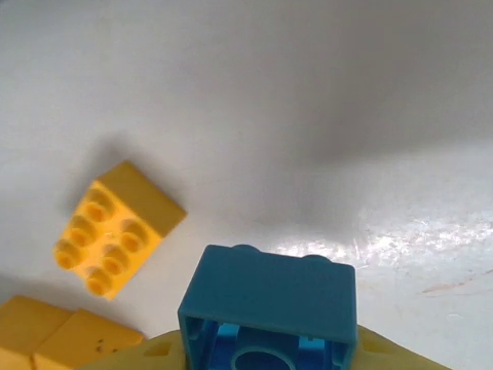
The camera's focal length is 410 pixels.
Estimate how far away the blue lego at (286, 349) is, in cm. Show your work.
True size ≈ 3.1 cm
Edge pixels: (186, 349), (353, 349)
Size in the image = 353 - 186 = 167 px
Depth = focal length · true size / size in the image = 410 · 3.1 / 167 = 7.6 cm
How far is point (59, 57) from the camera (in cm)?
14.5
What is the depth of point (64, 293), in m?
0.21
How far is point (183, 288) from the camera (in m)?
0.18
